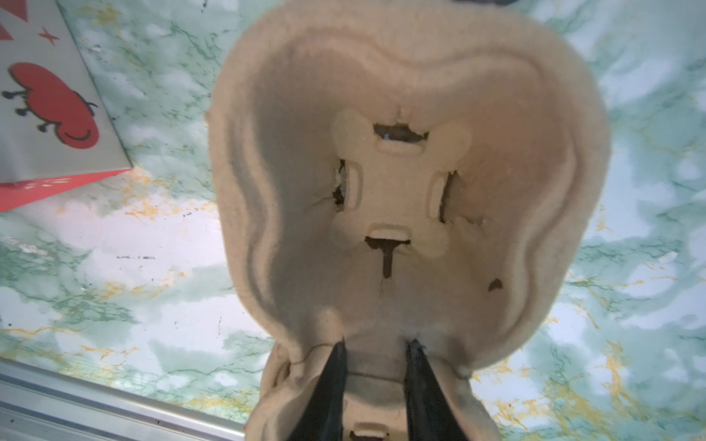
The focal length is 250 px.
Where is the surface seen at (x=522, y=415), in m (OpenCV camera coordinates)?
(0.116, 0.148, 0.192)

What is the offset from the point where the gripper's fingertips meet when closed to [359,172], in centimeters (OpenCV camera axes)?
(-0.5, -6.8, 1.8)

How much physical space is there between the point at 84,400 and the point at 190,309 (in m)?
0.13

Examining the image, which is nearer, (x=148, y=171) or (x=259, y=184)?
(x=259, y=184)

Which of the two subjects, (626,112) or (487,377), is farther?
(487,377)

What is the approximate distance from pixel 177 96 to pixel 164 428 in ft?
0.83

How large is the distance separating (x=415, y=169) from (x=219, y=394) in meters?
0.23

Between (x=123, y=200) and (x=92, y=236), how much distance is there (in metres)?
0.04

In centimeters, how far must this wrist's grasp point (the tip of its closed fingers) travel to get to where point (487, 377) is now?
14.1

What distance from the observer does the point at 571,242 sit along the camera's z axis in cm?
6.7

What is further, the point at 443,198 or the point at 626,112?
the point at 626,112

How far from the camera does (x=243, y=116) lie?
62 mm

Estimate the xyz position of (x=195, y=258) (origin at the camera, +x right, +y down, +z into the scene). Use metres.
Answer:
(-0.124, 0.029, 0.171)

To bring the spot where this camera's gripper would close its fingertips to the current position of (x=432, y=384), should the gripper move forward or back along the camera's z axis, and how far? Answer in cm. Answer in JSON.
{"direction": "back", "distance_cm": 2.5}

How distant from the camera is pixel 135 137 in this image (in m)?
0.15

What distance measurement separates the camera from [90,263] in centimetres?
17.5

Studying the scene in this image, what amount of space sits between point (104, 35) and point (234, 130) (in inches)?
6.27

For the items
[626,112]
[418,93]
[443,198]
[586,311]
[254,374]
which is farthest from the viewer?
[254,374]

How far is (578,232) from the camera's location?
6.6 cm

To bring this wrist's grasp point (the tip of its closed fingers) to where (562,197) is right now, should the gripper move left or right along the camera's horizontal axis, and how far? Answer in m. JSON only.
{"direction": "right", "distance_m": 0.051}

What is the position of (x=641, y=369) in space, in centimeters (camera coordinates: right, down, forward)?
(19.5, 10.7, 17.9)

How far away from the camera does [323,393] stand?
2.60 inches

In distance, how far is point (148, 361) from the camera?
0.635 ft

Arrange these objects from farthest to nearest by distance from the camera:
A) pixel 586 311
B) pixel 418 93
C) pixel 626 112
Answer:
pixel 586 311 > pixel 626 112 > pixel 418 93

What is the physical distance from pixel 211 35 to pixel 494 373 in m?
0.28

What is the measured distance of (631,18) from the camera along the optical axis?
128 millimetres

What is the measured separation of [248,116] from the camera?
0.06 m
